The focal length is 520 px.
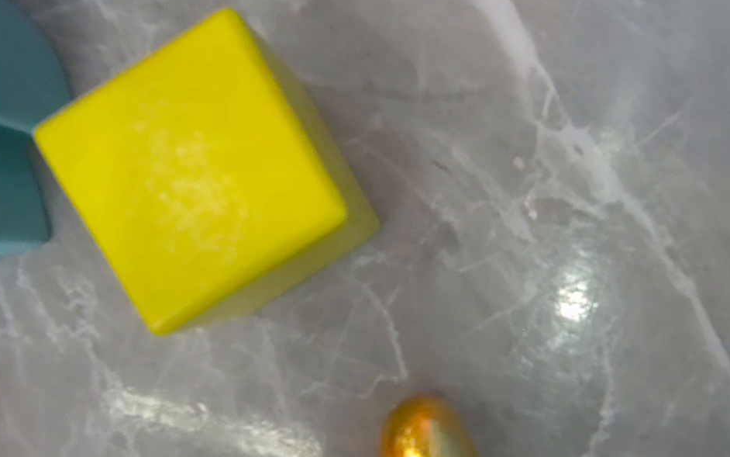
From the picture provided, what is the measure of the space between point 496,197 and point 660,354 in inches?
1.64

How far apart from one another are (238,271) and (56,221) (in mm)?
54

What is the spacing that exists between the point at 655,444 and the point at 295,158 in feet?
0.259

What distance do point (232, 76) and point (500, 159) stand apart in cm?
4.7

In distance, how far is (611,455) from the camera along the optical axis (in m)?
0.088

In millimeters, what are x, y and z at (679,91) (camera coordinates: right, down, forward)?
(58, -24, 90)

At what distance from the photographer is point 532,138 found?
9.5cm

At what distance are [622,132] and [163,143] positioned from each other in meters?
0.075

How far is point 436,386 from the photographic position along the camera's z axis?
0.312 feet

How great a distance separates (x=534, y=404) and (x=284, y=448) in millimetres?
48

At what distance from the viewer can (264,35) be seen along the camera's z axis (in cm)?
10.5

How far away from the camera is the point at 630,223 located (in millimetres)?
90

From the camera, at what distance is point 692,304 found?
8.7cm

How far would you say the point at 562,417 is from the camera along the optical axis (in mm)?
90

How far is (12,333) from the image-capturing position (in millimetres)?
110

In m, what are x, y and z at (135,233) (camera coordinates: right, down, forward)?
(-0.029, 0.001, 0.075)

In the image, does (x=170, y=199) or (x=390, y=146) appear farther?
(x=390, y=146)

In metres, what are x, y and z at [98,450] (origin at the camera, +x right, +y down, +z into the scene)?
(-0.049, 0.039, 0.106)

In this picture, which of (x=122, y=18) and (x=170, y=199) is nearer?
(x=170, y=199)

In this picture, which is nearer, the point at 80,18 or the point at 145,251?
the point at 145,251

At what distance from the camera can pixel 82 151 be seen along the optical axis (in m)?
0.077
